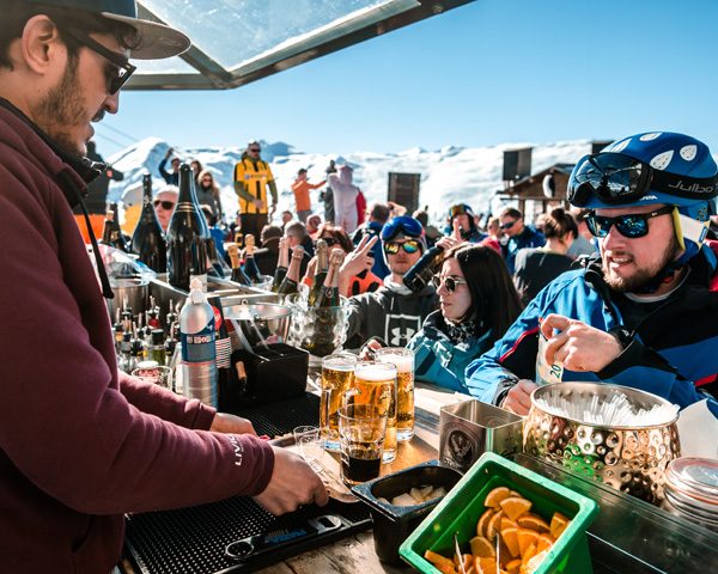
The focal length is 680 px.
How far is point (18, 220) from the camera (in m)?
0.741
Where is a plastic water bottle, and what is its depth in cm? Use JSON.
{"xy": [198, 347], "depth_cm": 120.6}
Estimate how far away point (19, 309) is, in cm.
72.1
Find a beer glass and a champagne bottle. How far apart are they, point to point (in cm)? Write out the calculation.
Beer glass: at (334, 394), depth ≈ 114.0 cm
Champagne bottle: at (187, 237), depth ≈ 199.5 cm
Difference across the image ≈ 56.2 cm
Depth difference = 199.5 − 114.0 = 85.5 cm
Total distance = √(difference across the image² + depth difference²) = √(56.2² + 85.5²) = 102.3 cm
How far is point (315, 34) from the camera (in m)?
1.751
